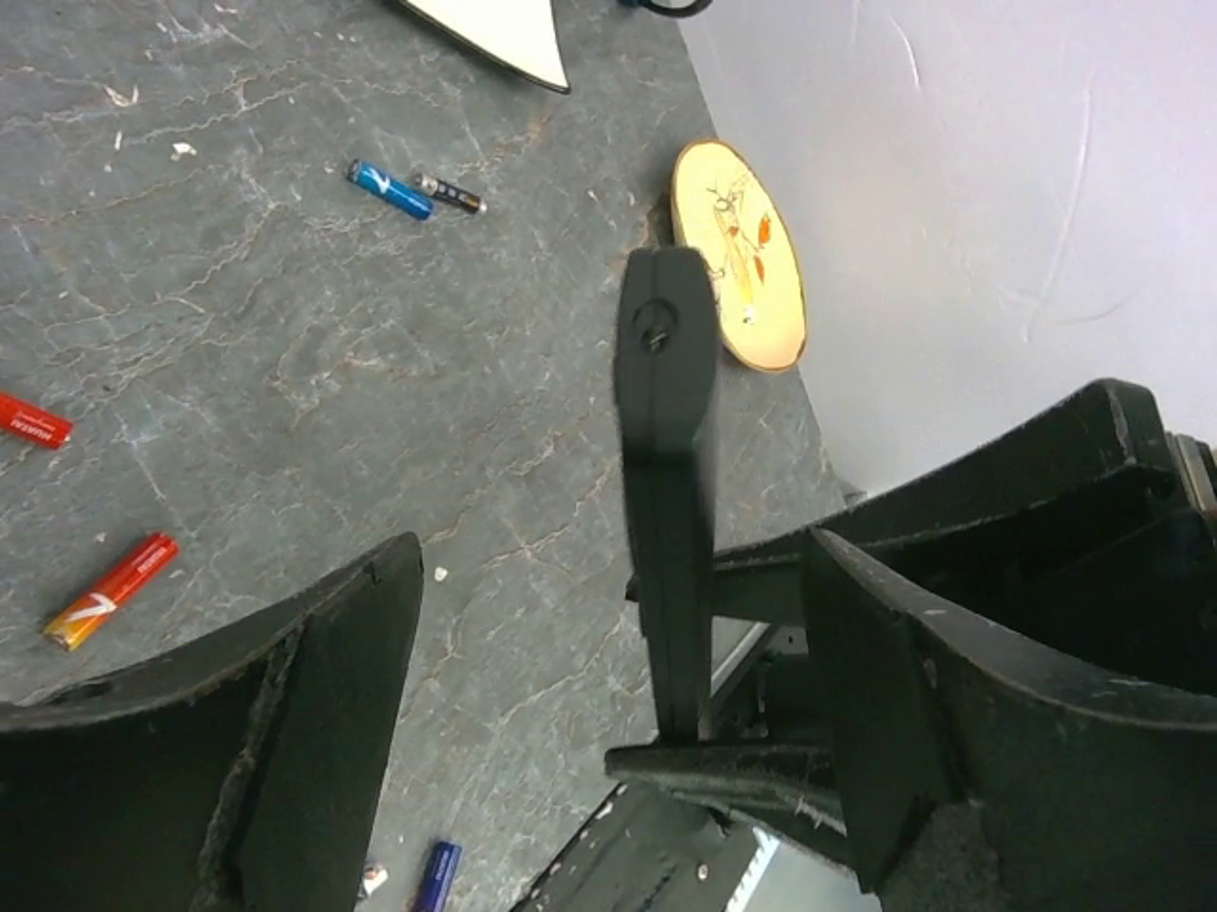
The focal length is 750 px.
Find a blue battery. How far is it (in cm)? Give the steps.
Position in the image: (366, 175)
Edge pixels: (351, 167), (430, 212)
Size in pixels = sqrt((430 - 351)^2 + (212 - 167)^2) = 91 px
True size ≈ 4.2 cm
Distance from the camera = focal length * true size / size in pixels = 750 * 4.2 / 91 = 34.6 cm
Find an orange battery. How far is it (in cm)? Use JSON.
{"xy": [141, 565], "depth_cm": 24.1}
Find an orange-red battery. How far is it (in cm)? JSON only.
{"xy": [23, 418], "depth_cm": 22.5}
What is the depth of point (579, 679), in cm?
39.6
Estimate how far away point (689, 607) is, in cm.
11.5
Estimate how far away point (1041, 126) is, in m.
0.59
